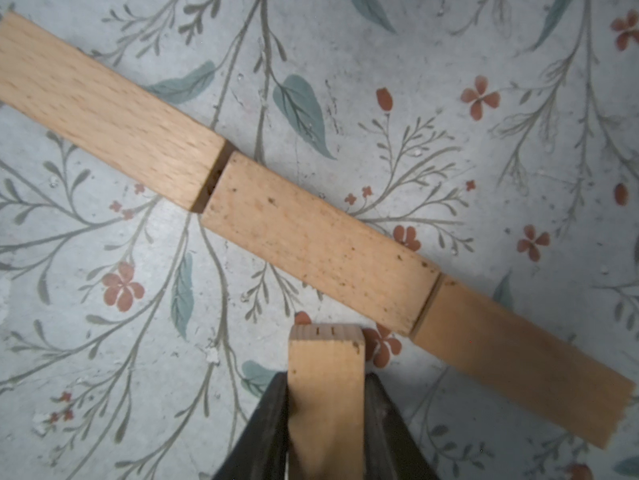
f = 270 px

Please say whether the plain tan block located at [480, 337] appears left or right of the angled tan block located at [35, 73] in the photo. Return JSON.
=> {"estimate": "right"}
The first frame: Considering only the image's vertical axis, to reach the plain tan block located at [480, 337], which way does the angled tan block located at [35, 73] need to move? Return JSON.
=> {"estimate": "down"}
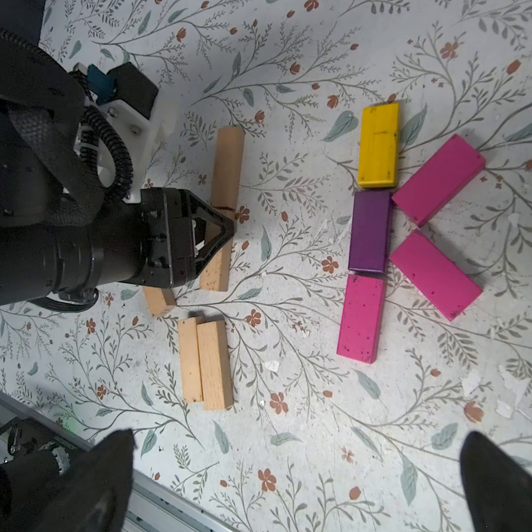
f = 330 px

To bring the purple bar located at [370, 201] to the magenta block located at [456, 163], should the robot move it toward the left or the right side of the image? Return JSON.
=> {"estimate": "right"}
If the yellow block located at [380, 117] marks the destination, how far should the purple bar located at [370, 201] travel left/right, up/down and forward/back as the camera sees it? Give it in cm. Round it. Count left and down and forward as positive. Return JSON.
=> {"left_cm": -1, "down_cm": -6, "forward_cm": 0}
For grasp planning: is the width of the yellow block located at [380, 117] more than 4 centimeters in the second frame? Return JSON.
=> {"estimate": false}
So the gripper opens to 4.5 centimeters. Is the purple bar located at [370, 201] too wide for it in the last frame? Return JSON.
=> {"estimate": false}
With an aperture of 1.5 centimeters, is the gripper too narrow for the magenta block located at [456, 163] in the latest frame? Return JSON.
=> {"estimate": true}
